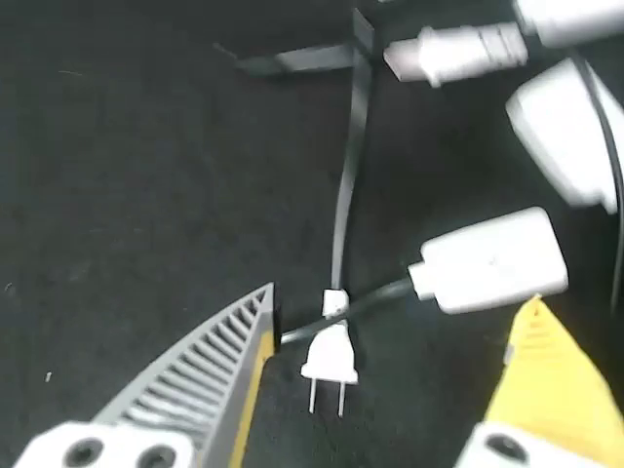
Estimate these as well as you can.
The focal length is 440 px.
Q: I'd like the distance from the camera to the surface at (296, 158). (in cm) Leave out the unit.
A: 21.9
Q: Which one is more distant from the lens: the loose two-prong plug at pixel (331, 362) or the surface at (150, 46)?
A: surface at (150, 46)
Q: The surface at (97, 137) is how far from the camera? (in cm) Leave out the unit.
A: 23.7
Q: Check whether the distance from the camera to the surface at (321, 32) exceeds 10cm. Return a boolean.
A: true
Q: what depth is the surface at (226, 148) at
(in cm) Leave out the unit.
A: 22.5
